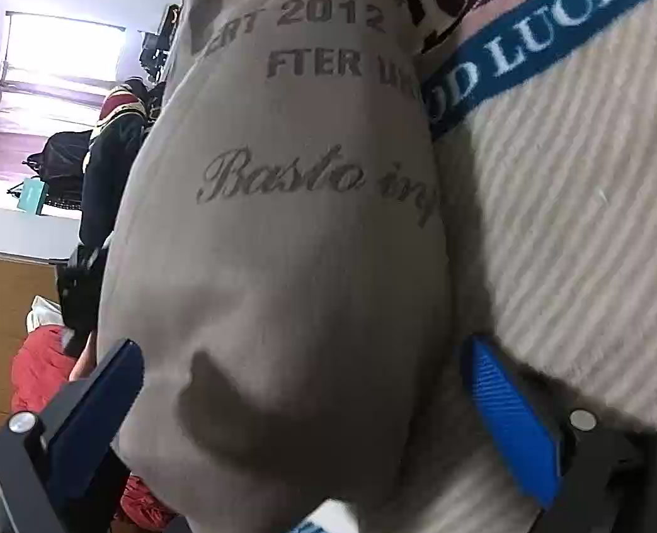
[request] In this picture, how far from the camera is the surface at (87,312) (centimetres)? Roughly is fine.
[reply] Its depth is about 37 cm.
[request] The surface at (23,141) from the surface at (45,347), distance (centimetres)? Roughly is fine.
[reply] That's roughly 366 cm.
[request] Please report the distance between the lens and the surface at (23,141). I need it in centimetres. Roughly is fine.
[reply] Looks like 320 cm.
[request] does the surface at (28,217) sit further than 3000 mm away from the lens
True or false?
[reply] False.
